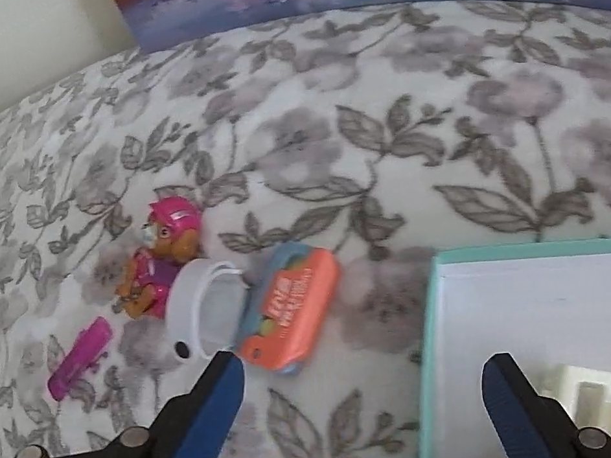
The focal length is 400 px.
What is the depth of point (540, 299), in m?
0.193
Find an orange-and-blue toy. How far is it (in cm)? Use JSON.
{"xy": [285, 313], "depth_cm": 20.1}
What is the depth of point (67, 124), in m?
0.364
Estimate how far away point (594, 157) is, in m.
0.218
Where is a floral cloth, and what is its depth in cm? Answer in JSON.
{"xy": [385, 137], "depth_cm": 25.2}
